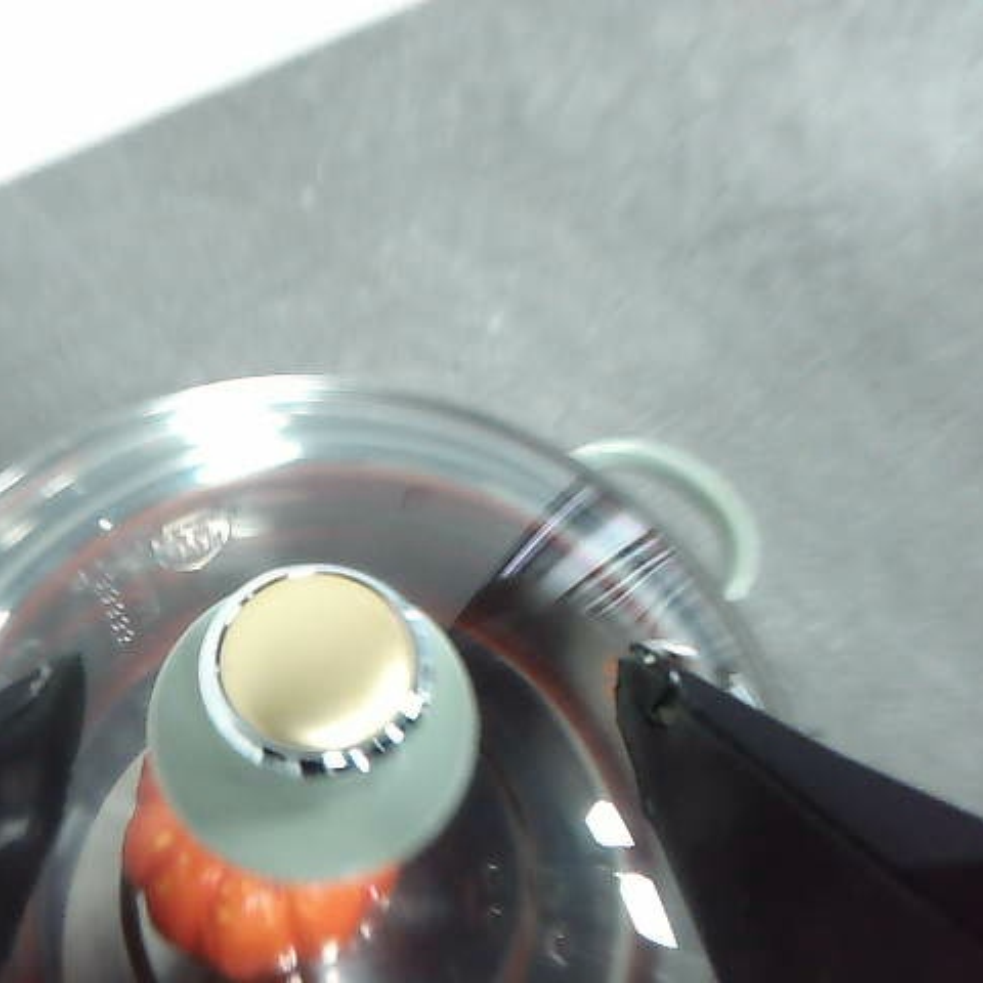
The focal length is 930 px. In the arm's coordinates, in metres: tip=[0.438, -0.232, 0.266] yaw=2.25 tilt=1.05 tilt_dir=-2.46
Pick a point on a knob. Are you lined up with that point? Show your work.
Knob: pixel (314, 734)
Where the gripper would land if lowered straight down: (362, 862)
Gap right in the image: about -0.009 m
Gap up in the image: about 0.018 m
Image right, in the arm's axes = (cos(yaw), sin(yaw)) = (cos(2.25), sin(2.25)) = (-0.628, 0.778)
Image up, in the arm's axes = (-sin(yaw), cos(yaw)) = (-0.778, -0.628)
Move = gap right * image right + gap up * image up = -0.009 * (-0.628, 0.778) + 0.018 * (-0.778, -0.628) = (-0.008, -0.018) m
Goal = tip + move = (0.438, -0.232) + (-0.008, -0.018) = (0.430, -0.250) m
Length of the move = sqrt((-0.008)^2 + (-0.018)^2) = 0.01970 m
Lined up (within 0.02 m)? 0.01970 < 0.02, so yes
